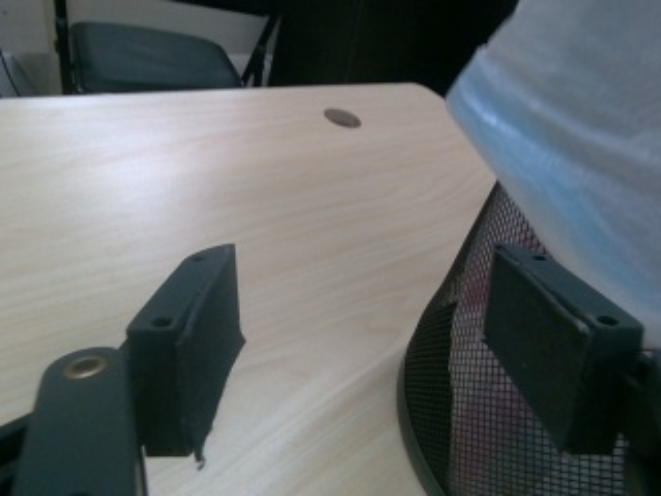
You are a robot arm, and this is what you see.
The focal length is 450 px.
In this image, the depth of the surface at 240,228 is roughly 355 millimeters.
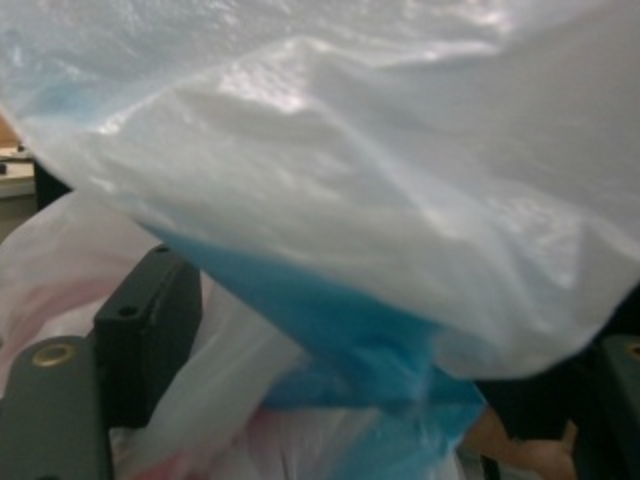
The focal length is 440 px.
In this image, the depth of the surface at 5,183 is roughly 1440 millimeters.
